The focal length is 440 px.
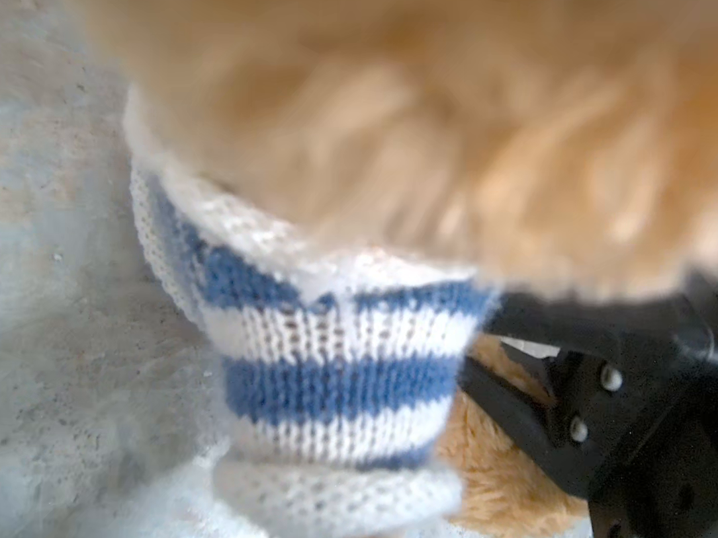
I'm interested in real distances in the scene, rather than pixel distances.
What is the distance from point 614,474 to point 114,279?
0.524 feet

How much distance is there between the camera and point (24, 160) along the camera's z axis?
0.398 feet

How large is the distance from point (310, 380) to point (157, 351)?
8.8 cm

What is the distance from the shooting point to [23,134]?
12.3 centimetres

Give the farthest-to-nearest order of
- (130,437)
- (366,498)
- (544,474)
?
(544,474) > (130,437) > (366,498)

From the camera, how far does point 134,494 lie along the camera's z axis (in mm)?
121

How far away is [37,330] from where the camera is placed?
115 mm

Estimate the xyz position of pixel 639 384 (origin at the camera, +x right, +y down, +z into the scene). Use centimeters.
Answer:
(7.5, 2.9, 12.1)

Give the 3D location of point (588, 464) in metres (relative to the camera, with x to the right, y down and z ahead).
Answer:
(0.070, 0.056, 0.138)

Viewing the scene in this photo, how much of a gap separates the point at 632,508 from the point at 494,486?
0.042m

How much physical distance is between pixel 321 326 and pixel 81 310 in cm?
9.4

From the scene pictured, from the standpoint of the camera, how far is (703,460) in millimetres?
114

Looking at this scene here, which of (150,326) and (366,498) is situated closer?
(366,498)

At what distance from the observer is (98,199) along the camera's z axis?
13.2 centimetres

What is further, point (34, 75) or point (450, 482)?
point (34, 75)

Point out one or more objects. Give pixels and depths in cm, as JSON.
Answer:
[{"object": "sleeve cuff", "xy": [339, 491], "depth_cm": 6.6}]

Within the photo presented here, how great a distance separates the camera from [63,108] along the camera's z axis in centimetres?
13.1

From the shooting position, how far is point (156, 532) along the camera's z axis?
0.123m
